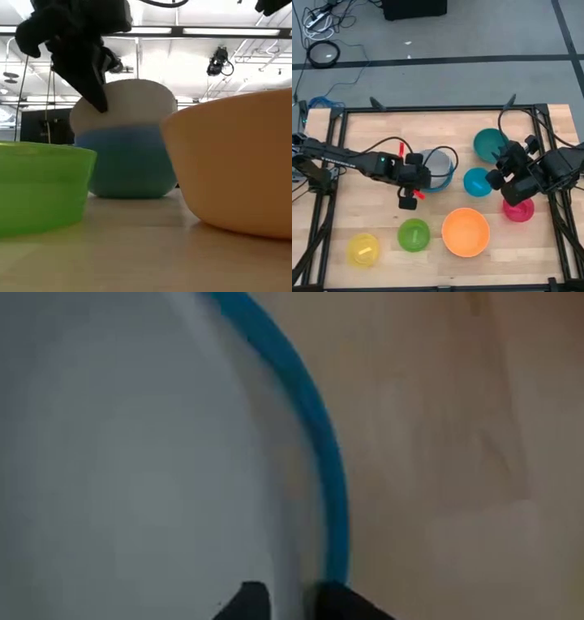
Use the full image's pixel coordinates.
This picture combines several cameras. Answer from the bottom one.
The white bowl at (35, 474) lies at roughly 16 centimetres from the camera.
Along the camera's viewing axis, point (66, 548) is 16 centimetres out.
From the lens, point (511, 508) is about 22 centimetres away.
Seen from the camera, point (169, 569) lies at a depth of 15 centimetres.
In this image, the depth of point (12, 330) is roughly 15 centimetres.
The extra depth of point (543, 607) over point (127, 531) is 5 centimetres.
Point (307, 306) lies at roughly 25 centimetres from the camera.
Point (169, 569) and the white bowl at (35, 474) are 5 centimetres apart.
